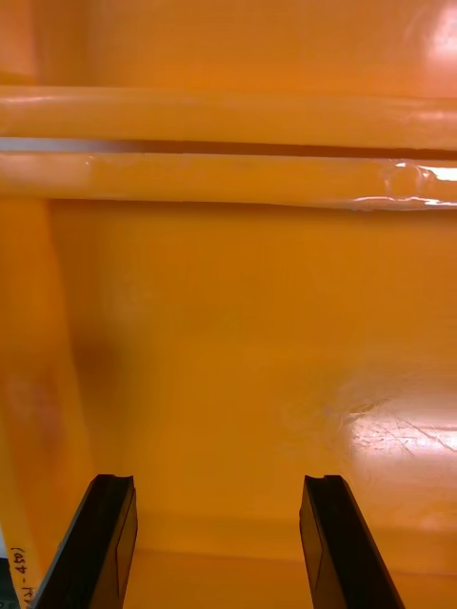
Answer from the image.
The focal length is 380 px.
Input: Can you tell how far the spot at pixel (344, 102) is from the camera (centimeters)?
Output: approximately 11.4 cm
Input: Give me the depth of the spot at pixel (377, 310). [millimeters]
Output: approximately 207 mm
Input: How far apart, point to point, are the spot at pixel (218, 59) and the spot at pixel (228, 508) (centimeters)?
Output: approximately 27.6 cm
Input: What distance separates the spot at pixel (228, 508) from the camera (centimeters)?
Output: approximately 26.8 cm
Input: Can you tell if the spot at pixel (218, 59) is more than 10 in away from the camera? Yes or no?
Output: no
